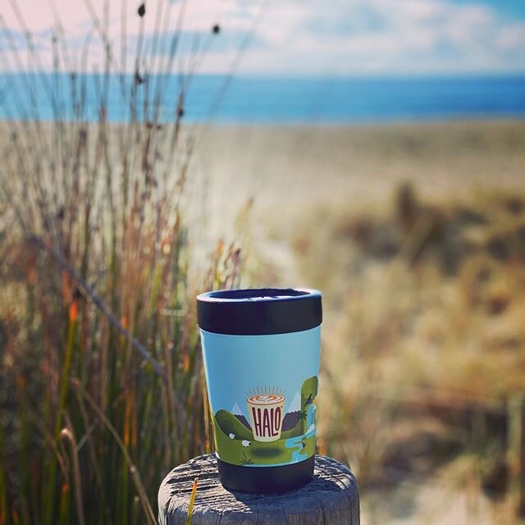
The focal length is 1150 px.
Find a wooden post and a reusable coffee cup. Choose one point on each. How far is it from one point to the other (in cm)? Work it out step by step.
Wooden post: pixel (257, 507), depth: about 80.1 cm
Reusable coffee cup: pixel (262, 383), depth: about 82.0 cm
Offset across the image: about 8.5 cm
Depth offset = 82.0 - 80.1 = 1.9 cm
Total distance = sqrt(offset across the image^2 + depth offset^2) = sqrt(8.5^2 + 1.9^2) = 8.7 cm
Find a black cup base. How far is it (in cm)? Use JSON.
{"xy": [266, 477], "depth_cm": 82.6}
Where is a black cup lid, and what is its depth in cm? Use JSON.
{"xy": [259, 311], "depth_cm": 80.9}
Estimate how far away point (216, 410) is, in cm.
84.0
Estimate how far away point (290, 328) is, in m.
0.817
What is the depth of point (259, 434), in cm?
82.5
